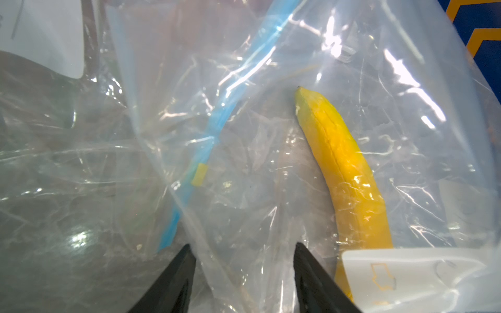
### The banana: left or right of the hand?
Right.

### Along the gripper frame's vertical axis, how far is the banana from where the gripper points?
Up 0.2 cm.

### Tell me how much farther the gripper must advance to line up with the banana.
Approximately 4.2 cm.

